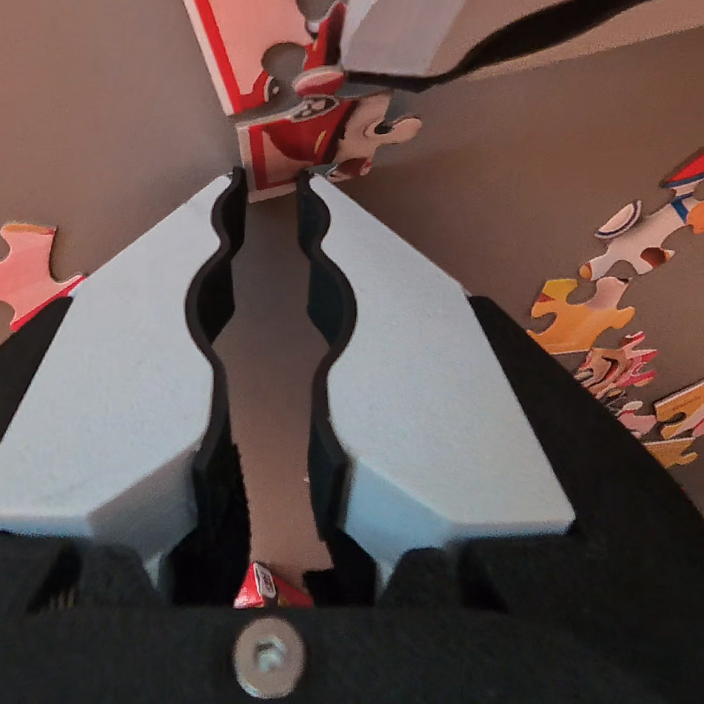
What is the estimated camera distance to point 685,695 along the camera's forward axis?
61 millimetres

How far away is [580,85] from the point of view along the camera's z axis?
0.151 m

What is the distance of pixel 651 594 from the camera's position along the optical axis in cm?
6.7

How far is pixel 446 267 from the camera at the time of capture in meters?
0.192

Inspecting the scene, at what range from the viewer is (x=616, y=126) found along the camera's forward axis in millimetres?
165

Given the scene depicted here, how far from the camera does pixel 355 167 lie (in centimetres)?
15.0
